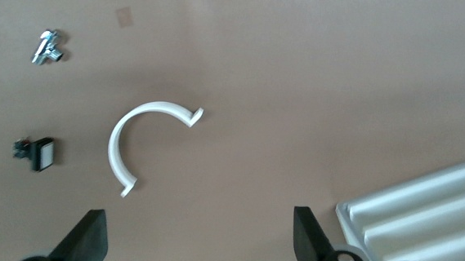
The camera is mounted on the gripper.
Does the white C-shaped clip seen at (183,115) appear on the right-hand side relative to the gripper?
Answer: No
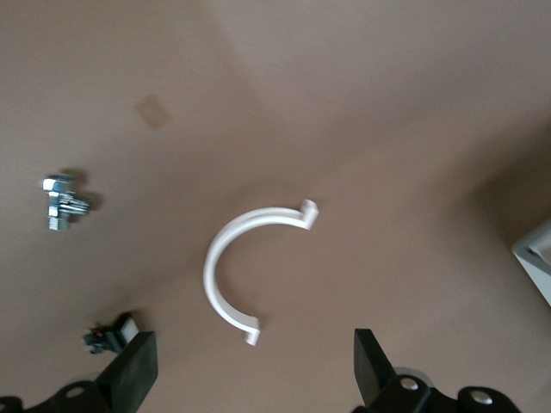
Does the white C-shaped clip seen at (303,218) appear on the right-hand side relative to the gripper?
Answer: Yes
